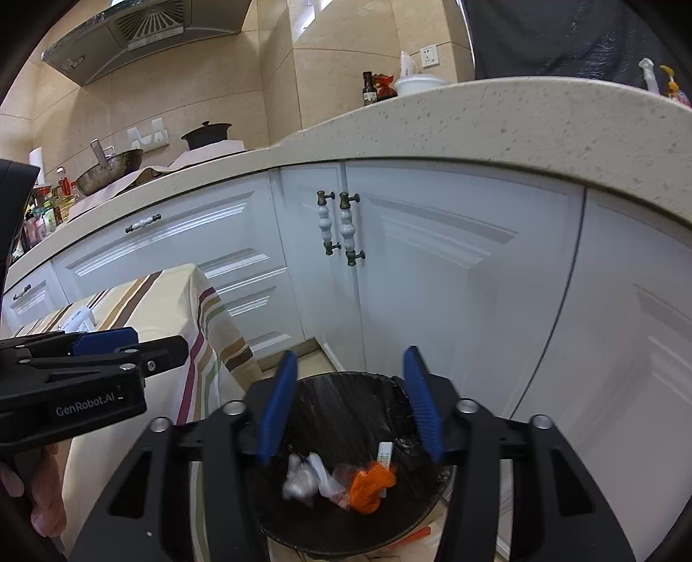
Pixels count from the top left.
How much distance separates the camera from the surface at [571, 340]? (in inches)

6.0 in

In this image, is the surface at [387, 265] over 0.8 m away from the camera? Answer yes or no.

no

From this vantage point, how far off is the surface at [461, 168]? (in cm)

19.8 cm

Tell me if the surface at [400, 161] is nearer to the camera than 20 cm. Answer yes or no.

no

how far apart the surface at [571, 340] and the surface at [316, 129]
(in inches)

16.4 in

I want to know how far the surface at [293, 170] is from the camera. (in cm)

57.8 cm

